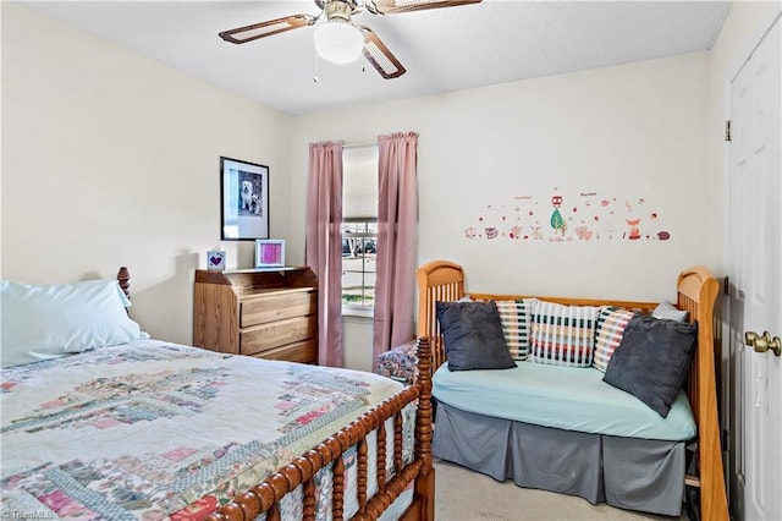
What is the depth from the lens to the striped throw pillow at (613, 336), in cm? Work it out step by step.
Opposite edges: (623, 309), (595, 368)
Real size across the line of sight ≈ 38.9 cm
Size in the image = √((623 - 595)² + (368 - 309)²) = 65 px
Focal length ≈ 440 px
Depth = focal length · real size / size in the image = 440 · 38.9 / 65 = 263.3 cm
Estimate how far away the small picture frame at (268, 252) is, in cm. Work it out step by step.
Opposite edges: (254, 253), (285, 253)
Real size across the line of sight ≈ 25.7 cm
Size in the image = 285 - 254 = 31 px
Depth = focal length · real size / size in the image = 440 · 25.7 / 31 = 364.8 cm
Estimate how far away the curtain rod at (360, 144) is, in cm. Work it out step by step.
Opposite edges: (342, 146), (377, 143)
Real size across the line of sight ≈ 29.9 cm
Size in the image = √((377 - 342)² + (146 - 143)²) = 35 px
Depth = focal length · real size / size in the image = 440 · 29.9 / 35 = 375.9 cm
